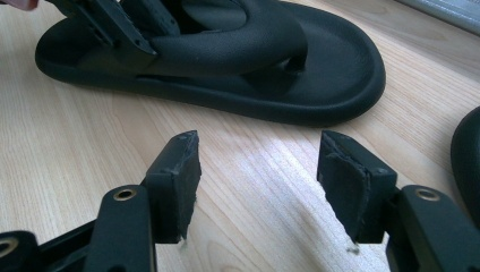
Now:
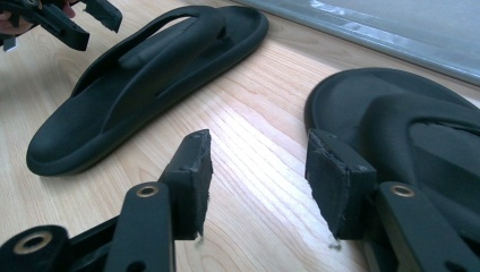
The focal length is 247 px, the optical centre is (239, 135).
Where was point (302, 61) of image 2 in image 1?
[423, 65]
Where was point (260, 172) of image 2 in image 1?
hidden
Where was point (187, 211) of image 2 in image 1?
on the gripper
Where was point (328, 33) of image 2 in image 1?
[462, 27]
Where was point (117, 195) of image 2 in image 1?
hidden
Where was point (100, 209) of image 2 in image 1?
hidden
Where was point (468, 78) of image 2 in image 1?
out of view
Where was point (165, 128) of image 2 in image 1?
[220, 137]
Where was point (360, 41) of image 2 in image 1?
out of view
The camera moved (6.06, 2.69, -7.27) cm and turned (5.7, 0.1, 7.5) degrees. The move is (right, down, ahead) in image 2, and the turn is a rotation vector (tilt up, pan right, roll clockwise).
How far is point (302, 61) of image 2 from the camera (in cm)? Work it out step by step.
Match in image 1: (423, 65)
Lens distortion: small
With the camera's turn undone = (423, 65) rotated by (-5.7, -0.1, -7.5) degrees = (409, 68)
Parallax in x = 409 - 302 = 107 px
Pixels from centre = 409 - 239 = 170 px
Depth = (focal length * move right - pixels from centre * move ahead) / parallax = (247 * 6.06 - 170 * (-7.27)) / 107 = (1496.82 - (-1235.9)) / 107 = 2732.72 / 107 = 25.5 cm
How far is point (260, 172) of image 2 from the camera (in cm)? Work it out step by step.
Match in image 1: hidden, so can't triangulate
Estimated depth: about 19.4 cm
